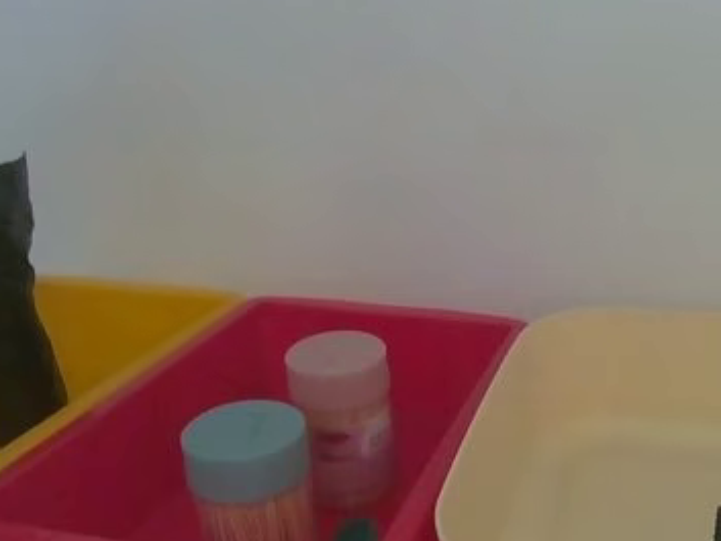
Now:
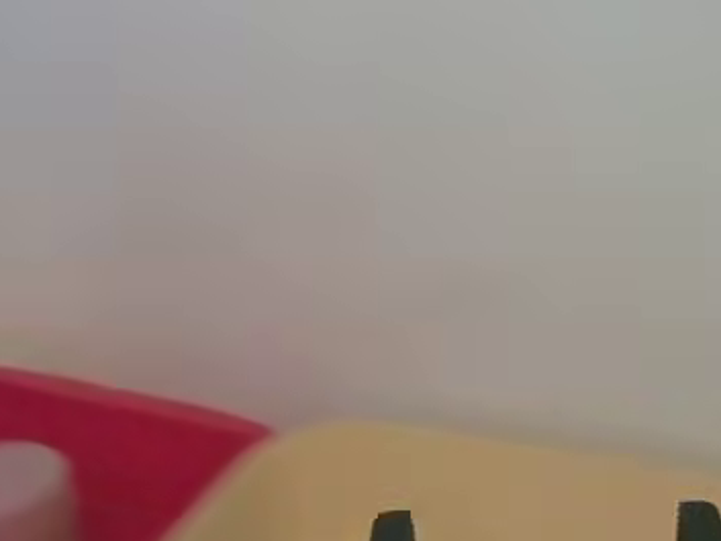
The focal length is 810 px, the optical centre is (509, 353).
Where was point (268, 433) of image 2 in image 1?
[522, 324]
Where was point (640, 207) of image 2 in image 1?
out of view
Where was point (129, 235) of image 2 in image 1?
[368, 185]
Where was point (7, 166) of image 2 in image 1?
[264, 138]
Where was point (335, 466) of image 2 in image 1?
[579, 348]
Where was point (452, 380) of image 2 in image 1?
[655, 281]
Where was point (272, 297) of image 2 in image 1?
[494, 224]
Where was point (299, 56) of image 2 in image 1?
[518, 9]
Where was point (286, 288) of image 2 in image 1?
[506, 215]
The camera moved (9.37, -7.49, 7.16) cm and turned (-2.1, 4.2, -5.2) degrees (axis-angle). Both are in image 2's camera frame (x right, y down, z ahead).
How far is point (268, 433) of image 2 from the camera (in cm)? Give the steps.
In image 1: (522, 324)
Lens distortion: small
With the camera's turn undone = (522, 324) rotated by (2.1, -4.2, 5.2) degrees = (467, 293)
Shift in x = 467 − 268 = 199 px
Pixels from centre = 467 − 509 = -42 px
Depth = (focal length × move right − pixels from centre × move ahead) ÷ shift = (810 × 9.37 − (-42) × 7.16) ÷ 199 = (7589.7 − (-300.72)) ÷ 199 = 7890.42 ÷ 199 = 39.7 cm
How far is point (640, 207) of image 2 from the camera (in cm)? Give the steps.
In image 1: out of view, so can't triangulate
Depth ≈ 40.1 cm
